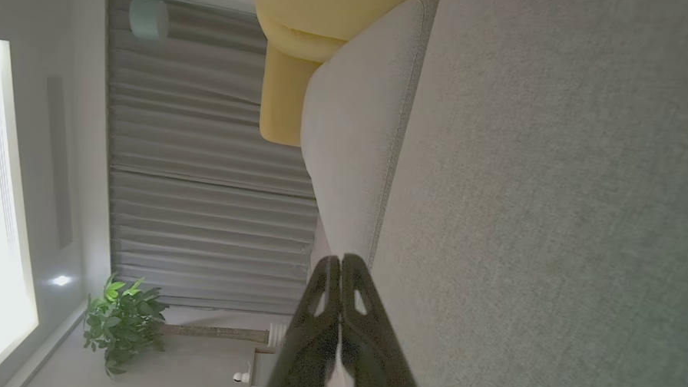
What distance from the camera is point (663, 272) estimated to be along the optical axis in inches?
4.73

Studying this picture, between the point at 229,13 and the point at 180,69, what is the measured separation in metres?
0.635

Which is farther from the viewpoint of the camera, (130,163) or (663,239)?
(130,163)

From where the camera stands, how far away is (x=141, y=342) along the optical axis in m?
3.047

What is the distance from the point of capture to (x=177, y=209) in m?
3.710

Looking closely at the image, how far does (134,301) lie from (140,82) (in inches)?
75.33

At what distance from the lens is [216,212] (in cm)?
378.6

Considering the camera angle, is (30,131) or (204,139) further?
(204,139)

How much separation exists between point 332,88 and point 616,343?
1157 mm

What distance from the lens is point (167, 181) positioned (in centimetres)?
363.0

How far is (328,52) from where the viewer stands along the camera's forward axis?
5.876 ft

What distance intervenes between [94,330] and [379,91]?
3.425m

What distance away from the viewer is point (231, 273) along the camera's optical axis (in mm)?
3982

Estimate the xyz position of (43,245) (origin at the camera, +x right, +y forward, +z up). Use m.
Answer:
(-2.510, 3.045, -0.426)

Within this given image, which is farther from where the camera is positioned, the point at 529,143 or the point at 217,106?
the point at 217,106

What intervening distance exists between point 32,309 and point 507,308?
3970mm

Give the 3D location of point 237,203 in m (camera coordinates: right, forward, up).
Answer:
(-1.068, 3.802, -0.107)

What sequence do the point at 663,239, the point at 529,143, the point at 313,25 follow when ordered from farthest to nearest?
1. the point at 313,25
2. the point at 529,143
3. the point at 663,239

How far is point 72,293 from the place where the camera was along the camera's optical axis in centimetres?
355.1

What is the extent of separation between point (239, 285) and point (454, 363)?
4.098 m

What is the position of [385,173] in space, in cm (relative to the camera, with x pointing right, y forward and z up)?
(6.5, 59.6, 3.1)

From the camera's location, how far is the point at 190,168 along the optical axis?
3.640 meters

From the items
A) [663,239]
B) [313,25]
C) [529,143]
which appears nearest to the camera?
[663,239]
